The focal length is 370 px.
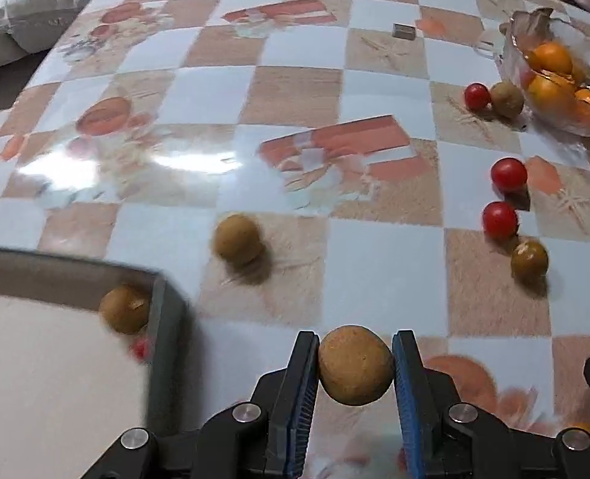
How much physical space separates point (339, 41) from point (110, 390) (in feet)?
0.978

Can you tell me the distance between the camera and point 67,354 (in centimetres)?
18.0

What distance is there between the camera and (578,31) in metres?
0.223

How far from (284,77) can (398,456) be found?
10.09 inches

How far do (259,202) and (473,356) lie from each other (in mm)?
147

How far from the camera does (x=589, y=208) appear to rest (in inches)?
7.98

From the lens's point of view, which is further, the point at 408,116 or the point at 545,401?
the point at 408,116

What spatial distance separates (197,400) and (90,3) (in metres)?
0.470

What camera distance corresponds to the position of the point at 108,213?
22.1 centimetres

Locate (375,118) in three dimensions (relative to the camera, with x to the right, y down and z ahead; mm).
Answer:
(53, -83, 240)

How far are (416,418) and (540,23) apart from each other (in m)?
0.341

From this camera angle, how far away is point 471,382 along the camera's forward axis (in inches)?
6.52

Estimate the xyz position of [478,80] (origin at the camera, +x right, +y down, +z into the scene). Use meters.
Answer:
(0.144, -0.132, 0.257)

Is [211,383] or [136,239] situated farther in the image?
[136,239]

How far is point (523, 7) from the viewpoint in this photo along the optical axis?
30.5 centimetres

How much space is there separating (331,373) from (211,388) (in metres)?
0.093

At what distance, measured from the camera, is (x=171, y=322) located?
0.570 ft

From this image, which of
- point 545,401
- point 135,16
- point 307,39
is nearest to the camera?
point 545,401

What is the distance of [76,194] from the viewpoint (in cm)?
22.9

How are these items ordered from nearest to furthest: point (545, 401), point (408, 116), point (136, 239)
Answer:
1. point (545, 401)
2. point (136, 239)
3. point (408, 116)

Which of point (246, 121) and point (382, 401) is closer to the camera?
point (382, 401)

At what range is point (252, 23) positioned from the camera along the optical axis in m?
0.296

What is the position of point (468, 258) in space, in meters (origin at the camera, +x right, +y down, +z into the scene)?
(0.098, 0.011, 0.194)
